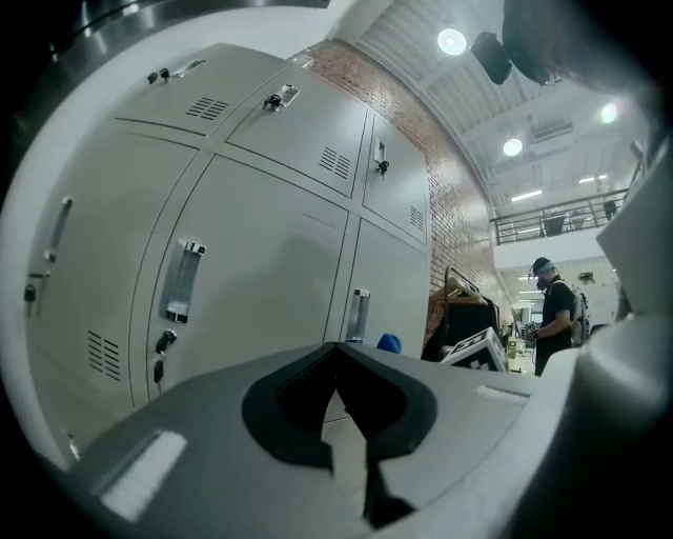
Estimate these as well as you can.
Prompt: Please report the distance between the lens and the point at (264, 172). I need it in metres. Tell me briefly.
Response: Close to 0.227 meters.

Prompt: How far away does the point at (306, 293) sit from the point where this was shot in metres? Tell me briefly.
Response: 0.245 meters or so.

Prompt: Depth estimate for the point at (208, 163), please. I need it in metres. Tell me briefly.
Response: About 0.181 meters.

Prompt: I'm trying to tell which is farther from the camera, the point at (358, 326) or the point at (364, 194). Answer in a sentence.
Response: The point at (364, 194) is farther.

